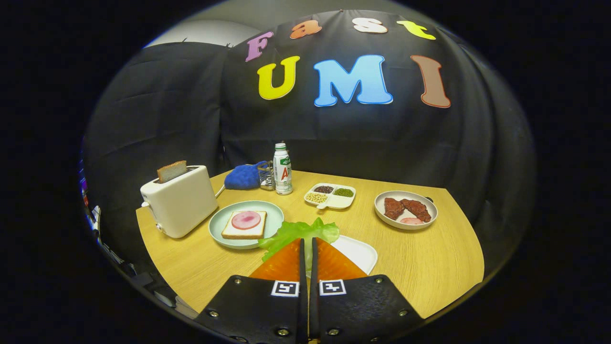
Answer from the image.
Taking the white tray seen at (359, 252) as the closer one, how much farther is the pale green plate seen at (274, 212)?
Approx. 14.6cm.

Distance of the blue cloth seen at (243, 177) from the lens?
Approx. 62.1cm.

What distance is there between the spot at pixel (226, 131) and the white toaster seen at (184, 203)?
Approx. 90.1cm.

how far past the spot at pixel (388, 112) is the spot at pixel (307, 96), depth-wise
Approx. 14.1cm.

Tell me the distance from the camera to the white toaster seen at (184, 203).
Approx. 31.9cm.

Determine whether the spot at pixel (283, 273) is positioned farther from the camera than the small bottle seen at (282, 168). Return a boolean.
False

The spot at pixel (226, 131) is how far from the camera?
Approx. 101.9cm.

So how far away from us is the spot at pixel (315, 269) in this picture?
Approx. 8.9cm.

